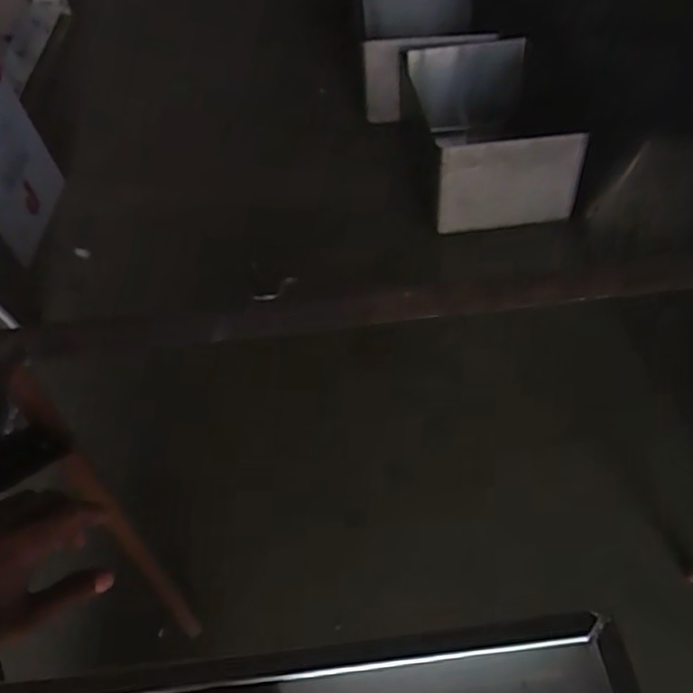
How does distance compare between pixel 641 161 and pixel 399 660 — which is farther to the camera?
pixel 641 161

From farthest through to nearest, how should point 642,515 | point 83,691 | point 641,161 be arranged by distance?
point 641,161 → point 642,515 → point 83,691

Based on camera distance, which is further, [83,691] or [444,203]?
[444,203]

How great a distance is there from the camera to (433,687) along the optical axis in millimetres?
435

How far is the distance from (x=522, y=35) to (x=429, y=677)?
74.40 inches

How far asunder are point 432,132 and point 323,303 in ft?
5.840

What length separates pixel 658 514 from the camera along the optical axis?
133.8 cm

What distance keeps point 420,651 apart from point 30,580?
26.6 centimetres

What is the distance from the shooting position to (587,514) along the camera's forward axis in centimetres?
140.1

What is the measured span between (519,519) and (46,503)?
3.721ft

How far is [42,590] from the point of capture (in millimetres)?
466

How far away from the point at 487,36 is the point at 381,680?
1.925m

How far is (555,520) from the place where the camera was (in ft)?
4.676

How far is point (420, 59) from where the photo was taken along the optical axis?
2.040 meters

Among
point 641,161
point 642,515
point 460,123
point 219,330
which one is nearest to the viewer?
point 219,330

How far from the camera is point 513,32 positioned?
193.4 cm

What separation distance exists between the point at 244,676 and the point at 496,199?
5.080 feet

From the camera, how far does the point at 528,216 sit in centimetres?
179.4

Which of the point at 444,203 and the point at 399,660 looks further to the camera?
the point at 444,203

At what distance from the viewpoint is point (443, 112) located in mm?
2183

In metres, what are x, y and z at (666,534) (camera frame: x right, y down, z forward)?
(0.618, 0.363, 1.329)

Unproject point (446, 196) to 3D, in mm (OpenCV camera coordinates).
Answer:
(254, -383, 1752)

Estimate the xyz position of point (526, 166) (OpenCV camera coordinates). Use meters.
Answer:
(0.435, -0.435, 1.664)
